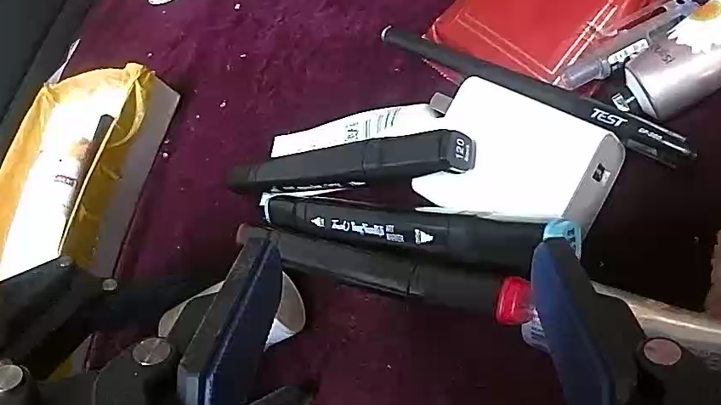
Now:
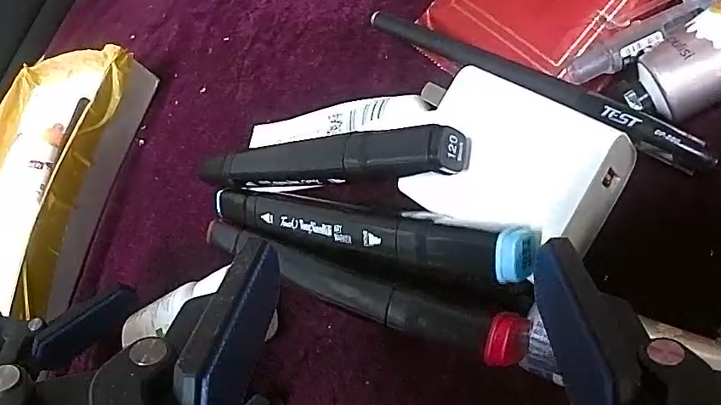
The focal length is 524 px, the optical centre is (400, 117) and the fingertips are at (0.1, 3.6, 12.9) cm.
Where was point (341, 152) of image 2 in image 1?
[359, 158]
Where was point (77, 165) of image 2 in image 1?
[106, 179]
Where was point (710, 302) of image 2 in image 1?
[697, 284]
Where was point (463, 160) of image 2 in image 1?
[470, 160]
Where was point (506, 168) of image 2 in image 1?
[510, 166]
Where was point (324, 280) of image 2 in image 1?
[347, 271]
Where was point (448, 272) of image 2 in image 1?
[460, 258]
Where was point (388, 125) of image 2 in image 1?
[401, 131]
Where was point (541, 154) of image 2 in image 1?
[539, 153]
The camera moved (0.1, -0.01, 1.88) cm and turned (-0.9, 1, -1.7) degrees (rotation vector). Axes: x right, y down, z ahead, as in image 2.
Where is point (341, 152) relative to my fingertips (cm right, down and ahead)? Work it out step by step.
Match in image 1: (359, 158)
Lens distortion: small
Without the rotation = (359, 158) rotated by (0.9, -1, 1.7) degrees = (349, 148)
Parallax in x = 349 - 341 = 8 px, too small to triangulate
Depth by eye: about 16.1 cm
Right of the camera = (x - centre x) * depth / focal length = (341 - 400) * 16.1 / 524 = -1.8 cm
Down from the camera = (y - centre y) * depth / focal length = (152 - 117) * 16.1 / 524 = 1.1 cm
From the fingertips = (right, down, depth) - fingertips = (-1.8, 1.1, 16.1) - (0.1, 3.6, 12.9) = (-1.9, -2.5, 3.2) cm
Between the fingers? no
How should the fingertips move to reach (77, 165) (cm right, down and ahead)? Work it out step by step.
Match in image 1: (106, 179)
Lens distortion: too large to triangulate
Depth by eye: about 25.1 cm
Right of the camera: about -18.0 cm
Down from the camera: about 2.7 cm
From the fingertips = (right, down, depth) - fingertips = (-18.0, 2.7, 25.1) - (0.1, 3.6, 12.9) = (-18.1, -0.9, 12.2) cm
Between the fingers? no
